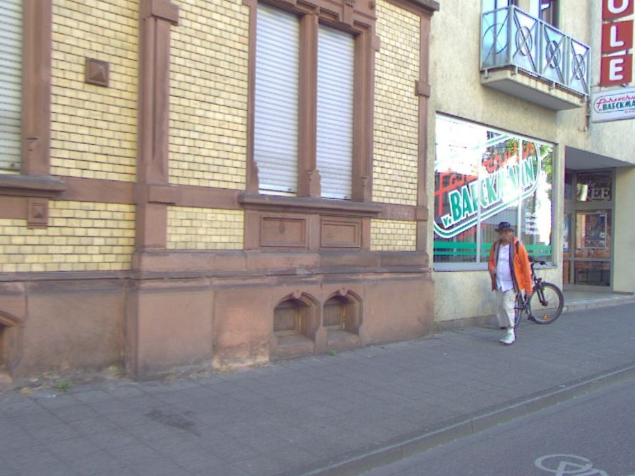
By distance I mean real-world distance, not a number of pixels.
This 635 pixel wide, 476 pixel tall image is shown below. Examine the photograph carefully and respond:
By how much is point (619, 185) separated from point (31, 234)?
14811 mm

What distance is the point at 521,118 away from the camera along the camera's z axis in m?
11.7

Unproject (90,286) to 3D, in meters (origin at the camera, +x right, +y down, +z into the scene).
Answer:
(-2.05, 0.42, 5.58)

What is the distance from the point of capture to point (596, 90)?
13.6 metres

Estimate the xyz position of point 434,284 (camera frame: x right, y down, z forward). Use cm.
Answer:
(170, 66, 955)

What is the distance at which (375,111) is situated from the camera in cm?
841

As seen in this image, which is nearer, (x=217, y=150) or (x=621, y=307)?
(x=217, y=150)

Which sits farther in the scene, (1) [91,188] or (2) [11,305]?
(1) [91,188]

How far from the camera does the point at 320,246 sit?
7.66 metres

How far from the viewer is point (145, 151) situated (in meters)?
5.93

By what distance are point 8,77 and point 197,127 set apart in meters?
1.82

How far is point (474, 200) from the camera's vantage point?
10690 millimetres

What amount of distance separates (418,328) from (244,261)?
127 inches

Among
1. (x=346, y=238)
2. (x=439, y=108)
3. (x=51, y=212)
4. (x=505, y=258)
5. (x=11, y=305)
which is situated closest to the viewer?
(x=11, y=305)

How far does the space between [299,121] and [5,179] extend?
3.66 meters

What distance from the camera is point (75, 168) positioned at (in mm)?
5548

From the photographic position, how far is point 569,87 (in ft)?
39.0

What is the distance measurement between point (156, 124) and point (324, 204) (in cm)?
238

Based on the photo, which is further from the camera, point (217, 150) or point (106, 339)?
point (217, 150)

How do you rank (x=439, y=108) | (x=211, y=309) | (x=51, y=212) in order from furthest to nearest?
(x=439, y=108) > (x=211, y=309) > (x=51, y=212)

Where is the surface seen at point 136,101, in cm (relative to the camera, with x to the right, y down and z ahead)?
(-175, -126, 600)

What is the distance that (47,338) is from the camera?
5272mm

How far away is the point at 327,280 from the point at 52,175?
3.44 m
